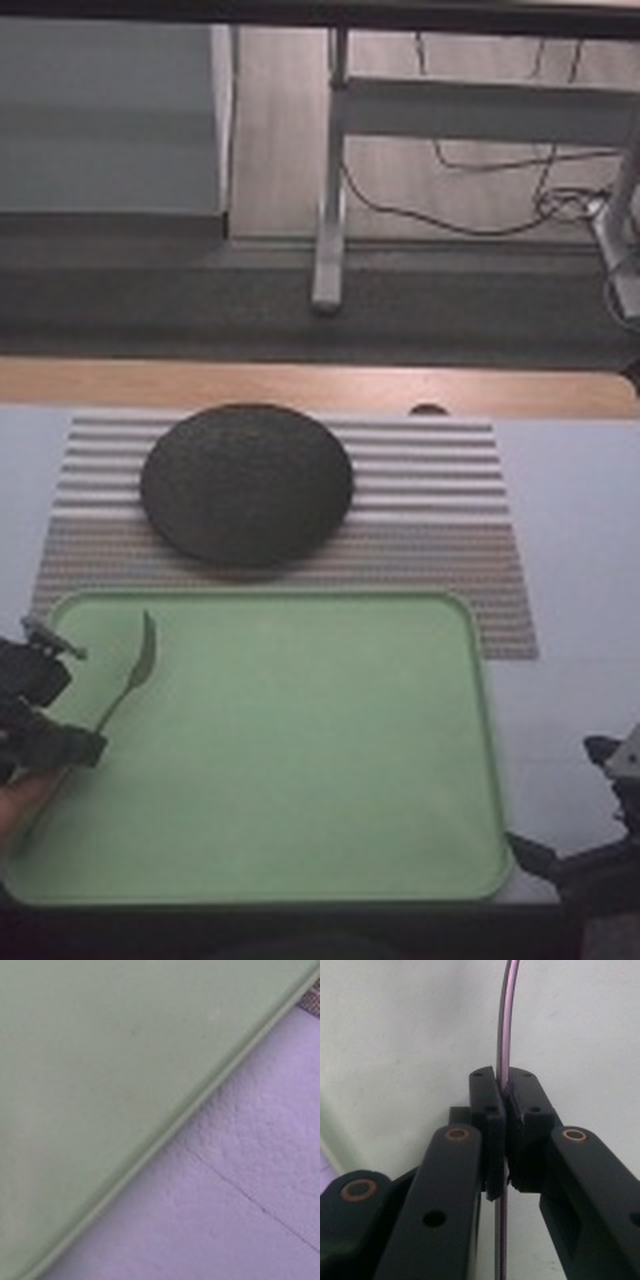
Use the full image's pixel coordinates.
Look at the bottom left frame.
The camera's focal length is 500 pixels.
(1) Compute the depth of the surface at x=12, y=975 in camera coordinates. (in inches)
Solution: 9.3 inches
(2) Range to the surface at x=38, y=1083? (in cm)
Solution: 20.9 centimeters
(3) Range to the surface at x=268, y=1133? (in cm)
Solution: 21.3 centimeters
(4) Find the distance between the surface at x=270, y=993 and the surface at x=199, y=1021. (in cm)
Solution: 3.8 centimeters
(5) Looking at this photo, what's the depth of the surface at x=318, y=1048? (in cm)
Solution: 23.7 centimeters
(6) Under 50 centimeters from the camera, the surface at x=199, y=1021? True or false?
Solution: True
